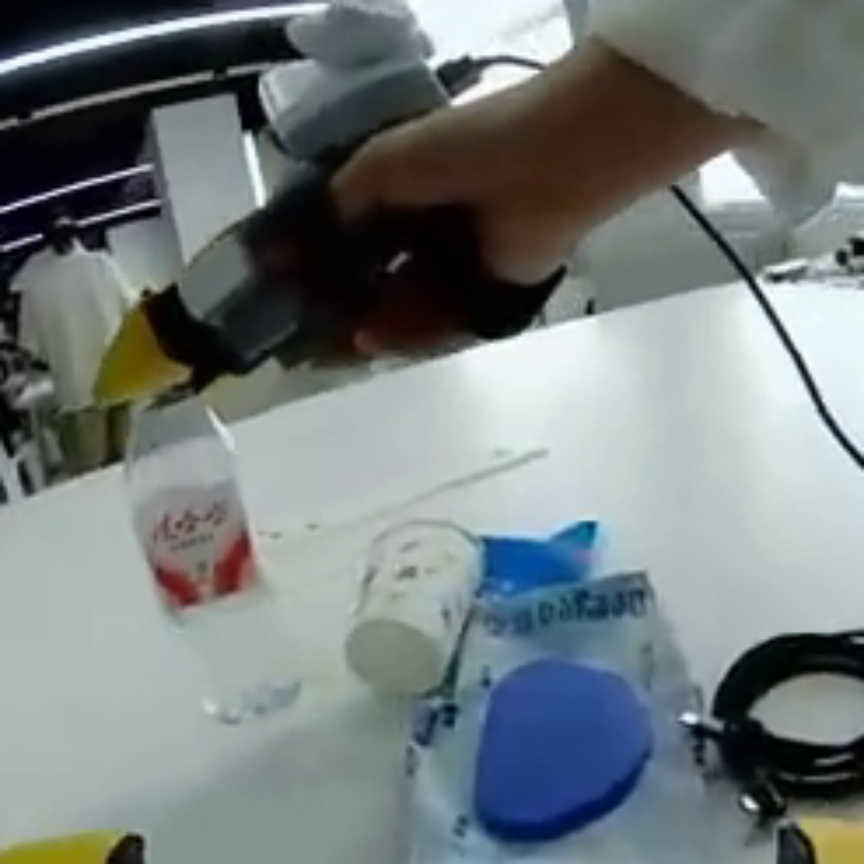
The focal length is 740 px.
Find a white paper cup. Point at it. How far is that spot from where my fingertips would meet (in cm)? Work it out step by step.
Where the fingertips would meet: at (445, 798), depth ~ 12.4 cm
White paper cup: at (418, 582), depth ~ 37.3 cm
Forward = object depth - fingertip depth = 37.3 - 12.4 = 24.9 cm
Right of the fingertips ~ -1.9 cm
Down from the fingertips ~ -1.6 cm
Straight-line distance = sqrt(forward**2 + right**2 + down**2) = sqrt(24.9**2 + (-1.9)**2 + (-1.6)**2) = 25.0 cm
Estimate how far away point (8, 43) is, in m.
2.91
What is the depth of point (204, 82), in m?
4.92
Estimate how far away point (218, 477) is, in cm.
28.0
